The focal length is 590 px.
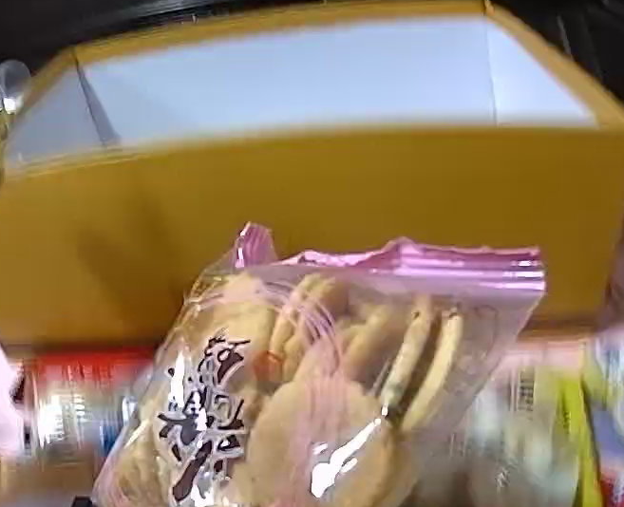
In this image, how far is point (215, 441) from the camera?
0.311 ft

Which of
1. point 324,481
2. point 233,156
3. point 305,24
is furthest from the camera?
point 305,24

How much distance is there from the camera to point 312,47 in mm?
414

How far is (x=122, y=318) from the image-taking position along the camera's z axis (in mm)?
273

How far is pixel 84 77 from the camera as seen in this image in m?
0.427

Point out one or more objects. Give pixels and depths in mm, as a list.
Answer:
- biscuit bag (289, 425): 92 mm

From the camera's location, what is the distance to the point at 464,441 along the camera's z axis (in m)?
0.180

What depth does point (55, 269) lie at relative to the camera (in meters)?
0.256

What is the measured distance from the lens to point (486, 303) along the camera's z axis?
94 mm

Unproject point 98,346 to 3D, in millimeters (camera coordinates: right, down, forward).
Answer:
(-111, 47, 286)

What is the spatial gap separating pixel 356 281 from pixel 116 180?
0.507 feet

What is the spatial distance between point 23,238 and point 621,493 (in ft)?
0.913

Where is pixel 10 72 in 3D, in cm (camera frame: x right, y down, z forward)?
(-10.2, -6.9, 18.1)

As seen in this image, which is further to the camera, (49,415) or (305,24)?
(305,24)

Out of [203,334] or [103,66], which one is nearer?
[203,334]

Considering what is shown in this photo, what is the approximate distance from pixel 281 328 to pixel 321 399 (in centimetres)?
1.6

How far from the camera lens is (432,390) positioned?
88 mm

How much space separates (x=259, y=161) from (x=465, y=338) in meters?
0.147
